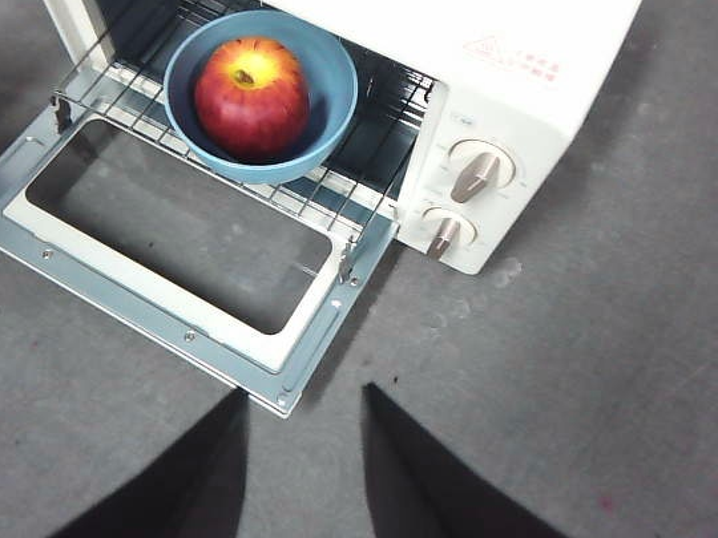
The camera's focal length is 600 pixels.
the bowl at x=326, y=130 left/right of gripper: right
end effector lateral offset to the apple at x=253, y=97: left: 3.0cm
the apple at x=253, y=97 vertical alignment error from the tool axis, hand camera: up: 3.3cm
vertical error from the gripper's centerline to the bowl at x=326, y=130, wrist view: up: 1.0cm
